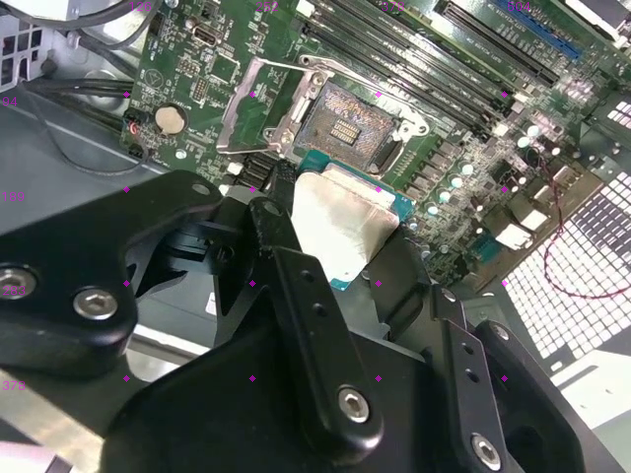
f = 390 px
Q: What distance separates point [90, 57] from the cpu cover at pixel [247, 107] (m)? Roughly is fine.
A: 0.12 m
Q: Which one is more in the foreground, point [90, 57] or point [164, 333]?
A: point [164, 333]
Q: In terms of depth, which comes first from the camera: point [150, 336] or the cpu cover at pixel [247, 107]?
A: point [150, 336]
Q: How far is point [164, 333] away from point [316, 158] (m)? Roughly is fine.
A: 0.12 m
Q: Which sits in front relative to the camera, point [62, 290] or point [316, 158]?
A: point [62, 290]
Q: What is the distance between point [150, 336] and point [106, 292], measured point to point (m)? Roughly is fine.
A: 0.14 m
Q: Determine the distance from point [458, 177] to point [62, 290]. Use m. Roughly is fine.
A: 0.28 m
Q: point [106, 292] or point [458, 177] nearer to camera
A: point [106, 292]
